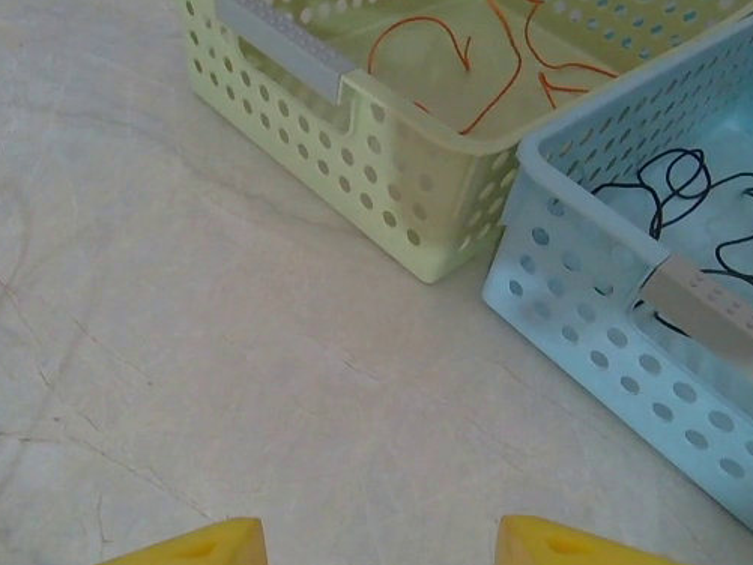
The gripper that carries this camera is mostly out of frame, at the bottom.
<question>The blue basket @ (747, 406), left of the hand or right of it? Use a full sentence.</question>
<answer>To reach the blue basket @ (747, 406), the hand has to go right.</answer>
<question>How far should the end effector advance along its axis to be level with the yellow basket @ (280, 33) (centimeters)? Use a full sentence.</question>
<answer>Counting only the direction the gripper points, the yellow basket @ (280, 33) is ahead of the jaw tips by 19.0cm.</answer>
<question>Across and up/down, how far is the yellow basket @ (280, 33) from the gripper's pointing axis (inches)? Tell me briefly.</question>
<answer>It's 1.5in to the left and 2.9in up.</answer>
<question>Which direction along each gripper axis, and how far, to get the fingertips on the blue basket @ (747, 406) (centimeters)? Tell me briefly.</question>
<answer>Move 12.1cm to the right, 3.6cm down and 9.3cm forward.</answer>
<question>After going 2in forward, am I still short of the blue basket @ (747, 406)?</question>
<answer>Yes.</answer>
